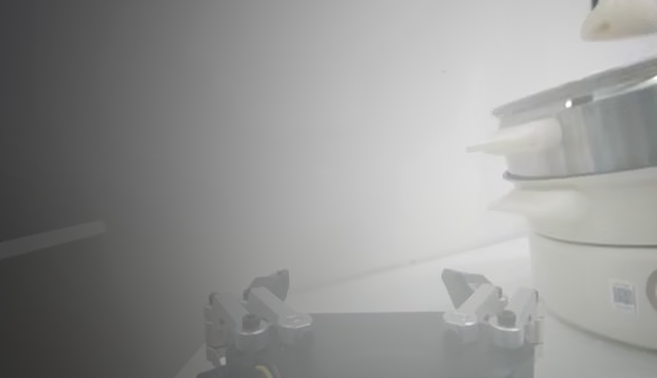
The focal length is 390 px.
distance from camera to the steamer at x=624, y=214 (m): 0.27
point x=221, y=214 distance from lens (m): 0.73
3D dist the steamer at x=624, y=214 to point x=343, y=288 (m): 0.47
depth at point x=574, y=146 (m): 0.29
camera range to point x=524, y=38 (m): 0.66
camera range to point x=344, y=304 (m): 0.59
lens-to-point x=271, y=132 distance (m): 0.71
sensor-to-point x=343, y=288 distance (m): 0.68
